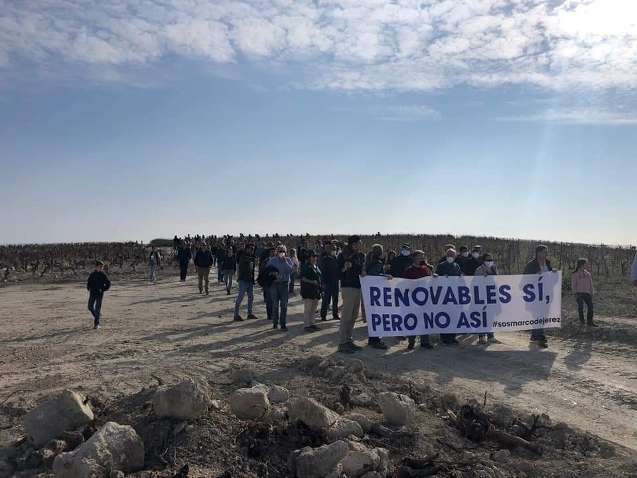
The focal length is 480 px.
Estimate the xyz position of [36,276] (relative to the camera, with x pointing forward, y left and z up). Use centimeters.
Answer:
(2848, 1661, -221)

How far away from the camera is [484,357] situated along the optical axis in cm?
912

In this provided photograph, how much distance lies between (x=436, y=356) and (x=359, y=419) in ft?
14.0

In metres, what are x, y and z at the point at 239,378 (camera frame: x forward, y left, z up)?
(6.78, 1.10, -1.95)

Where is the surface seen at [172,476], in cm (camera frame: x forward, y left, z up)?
(418, 127, -205)

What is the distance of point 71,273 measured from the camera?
1193 inches

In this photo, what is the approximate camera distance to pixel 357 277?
9.51 metres

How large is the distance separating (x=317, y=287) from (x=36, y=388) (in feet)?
18.7

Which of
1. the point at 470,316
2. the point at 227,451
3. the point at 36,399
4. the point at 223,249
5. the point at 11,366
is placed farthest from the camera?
the point at 223,249

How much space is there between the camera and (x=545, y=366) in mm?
8453

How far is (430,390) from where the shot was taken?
22.5 feet

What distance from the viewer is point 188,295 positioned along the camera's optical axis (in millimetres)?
18484

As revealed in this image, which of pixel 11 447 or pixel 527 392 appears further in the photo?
pixel 527 392

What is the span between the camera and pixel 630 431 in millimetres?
5652

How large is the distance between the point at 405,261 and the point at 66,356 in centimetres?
735

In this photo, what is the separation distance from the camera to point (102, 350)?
30.9 feet

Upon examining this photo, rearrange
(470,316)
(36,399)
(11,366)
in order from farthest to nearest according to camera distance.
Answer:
(470,316), (11,366), (36,399)

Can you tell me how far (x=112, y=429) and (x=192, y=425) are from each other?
2.53ft

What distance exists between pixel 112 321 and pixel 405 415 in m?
9.63

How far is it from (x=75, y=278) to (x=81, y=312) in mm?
14269

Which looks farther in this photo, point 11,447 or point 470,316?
point 470,316

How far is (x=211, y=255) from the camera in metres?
18.5
